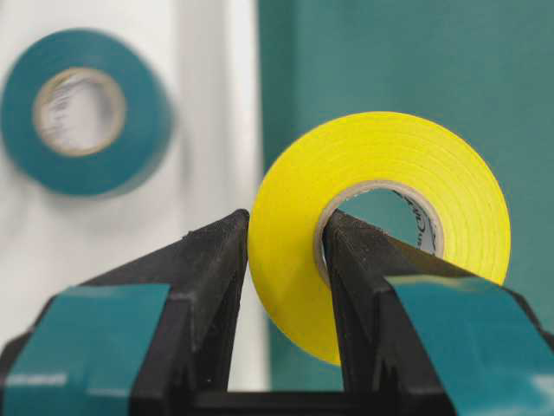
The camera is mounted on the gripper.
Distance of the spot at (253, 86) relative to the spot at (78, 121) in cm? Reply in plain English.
Looks like 8.1 centimeters.
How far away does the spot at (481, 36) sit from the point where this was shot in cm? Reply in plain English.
The camera is 23.7 centimeters from the spot at (481, 36).
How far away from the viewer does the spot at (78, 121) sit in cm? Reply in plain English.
23.5 centimeters.
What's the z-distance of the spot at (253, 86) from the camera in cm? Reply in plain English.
It's about 20.6 centimeters away.
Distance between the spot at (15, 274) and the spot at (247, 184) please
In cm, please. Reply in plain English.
They're about 12.3 centimeters apart.
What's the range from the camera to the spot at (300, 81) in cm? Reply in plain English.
Estimated at 24.3 centimeters.
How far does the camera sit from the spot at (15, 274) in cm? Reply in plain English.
Looks like 25.0 centimeters.
